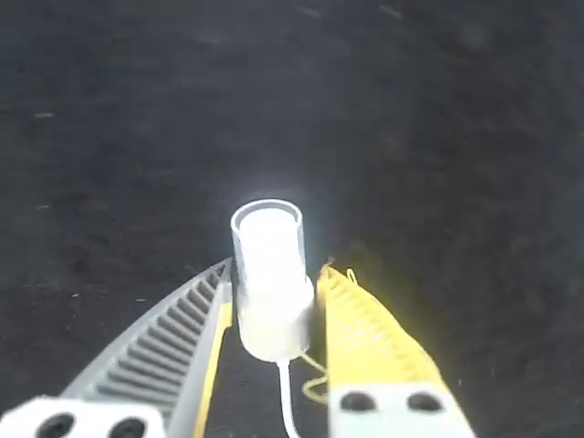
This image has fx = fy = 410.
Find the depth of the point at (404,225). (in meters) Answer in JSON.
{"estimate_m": 0.11}
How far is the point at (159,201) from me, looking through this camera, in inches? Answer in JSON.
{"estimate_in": 5}
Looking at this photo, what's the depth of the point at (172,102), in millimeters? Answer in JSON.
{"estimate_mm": 96}
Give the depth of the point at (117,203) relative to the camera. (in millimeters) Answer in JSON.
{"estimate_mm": 116}
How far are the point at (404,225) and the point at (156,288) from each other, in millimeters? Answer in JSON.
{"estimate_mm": 81}
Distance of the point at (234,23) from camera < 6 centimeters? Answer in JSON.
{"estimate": false}
